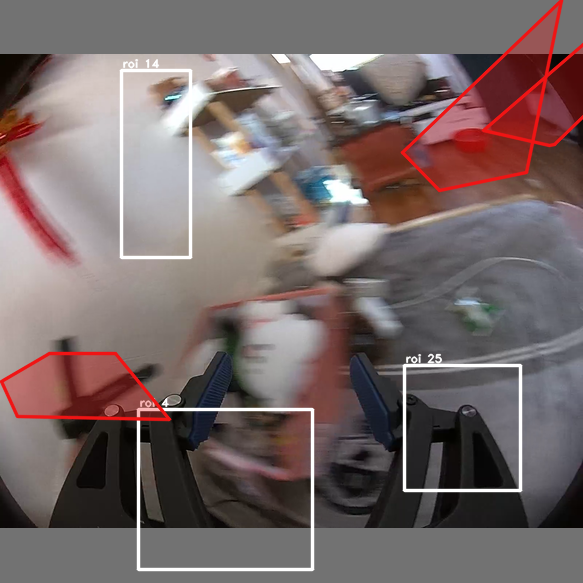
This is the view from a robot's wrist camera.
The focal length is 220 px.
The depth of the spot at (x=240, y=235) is 69.1cm.
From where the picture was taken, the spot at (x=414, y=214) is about 105.8cm away.
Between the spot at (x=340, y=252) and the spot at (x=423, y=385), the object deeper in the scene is the spot at (x=340, y=252).
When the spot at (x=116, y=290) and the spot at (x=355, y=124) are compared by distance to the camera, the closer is the spot at (x=116, y=290).
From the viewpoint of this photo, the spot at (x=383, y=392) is 8.2cm away.
